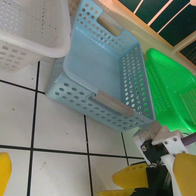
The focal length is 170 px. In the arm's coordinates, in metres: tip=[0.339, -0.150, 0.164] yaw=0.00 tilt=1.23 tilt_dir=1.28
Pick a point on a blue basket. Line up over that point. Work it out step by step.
Blue basket: at (98, 71)
Spot straight below the gripper: (9, 195)
Gap right in the image: about 0.135 m
Gap up in the image: about 0.291 m
Image right, in the arm's axes = (cos(yaw), sin(yaw)) = (cos(0.00), sin(0.00)) = (1.000, 0.000)
Image up, in the arm's axes = (-sin(yaw), cos(yaw)) = (0.000, 1.000)
Move = gap right * image right + gap up * image up = 0.135 * (1.000, 0.000) + 0.291 * (0.000, 1.000) = (0.135, 0.291) m
Goal = tip + move = (0.339, -0.150) + (0.135, 0.291) = (0.474, 0.141) m
Length of the move = sqrt(0.135^2 + 0.291^2) = 0.321 m
Already lined up (within 0.02 m)? 0.321 >= 0.02, so no
